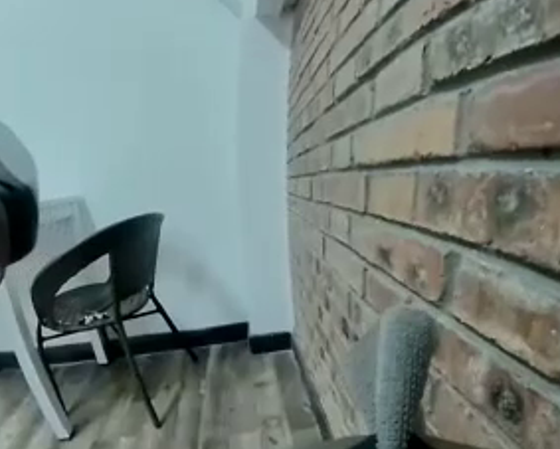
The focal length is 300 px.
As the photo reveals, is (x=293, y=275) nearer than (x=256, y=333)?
Yes

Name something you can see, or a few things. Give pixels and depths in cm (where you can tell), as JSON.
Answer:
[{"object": "cloth", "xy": [398, 390], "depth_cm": 8.3}, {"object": "chair", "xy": [99, 289]}]

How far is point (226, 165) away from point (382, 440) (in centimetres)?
132.9

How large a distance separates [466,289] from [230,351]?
1.403m

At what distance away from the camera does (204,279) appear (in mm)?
1429

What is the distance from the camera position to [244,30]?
1.233m

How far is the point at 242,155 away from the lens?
1282mm

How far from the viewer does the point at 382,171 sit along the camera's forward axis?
1.057 ft

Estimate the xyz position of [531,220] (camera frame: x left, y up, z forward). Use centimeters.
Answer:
(-12.8, 0.8, 12.0)

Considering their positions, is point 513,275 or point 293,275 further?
point 293,275

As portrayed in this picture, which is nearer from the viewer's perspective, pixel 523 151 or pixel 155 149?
pixel 523 151

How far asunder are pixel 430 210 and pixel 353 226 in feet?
0.670

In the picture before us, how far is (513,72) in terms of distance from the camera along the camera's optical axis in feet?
0.440

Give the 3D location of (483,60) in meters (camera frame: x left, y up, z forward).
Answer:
(-0.121, 0.117, 0.160)

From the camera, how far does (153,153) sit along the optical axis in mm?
1354

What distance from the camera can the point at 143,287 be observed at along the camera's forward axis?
3.666 ft

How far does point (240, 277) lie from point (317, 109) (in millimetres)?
928

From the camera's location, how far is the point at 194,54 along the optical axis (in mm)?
1290
